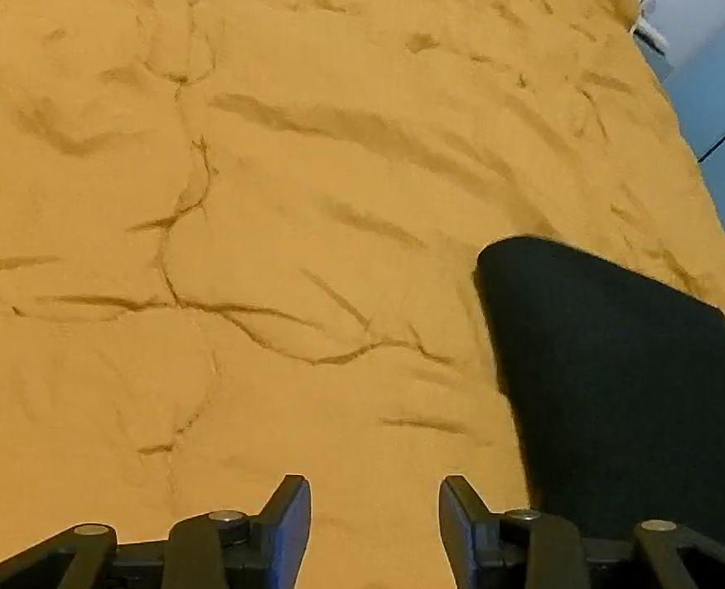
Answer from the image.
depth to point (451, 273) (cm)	32.3
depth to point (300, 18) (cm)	42.3
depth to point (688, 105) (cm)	189.6
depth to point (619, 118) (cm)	67.7
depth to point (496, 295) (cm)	31.9
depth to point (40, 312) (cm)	19.9
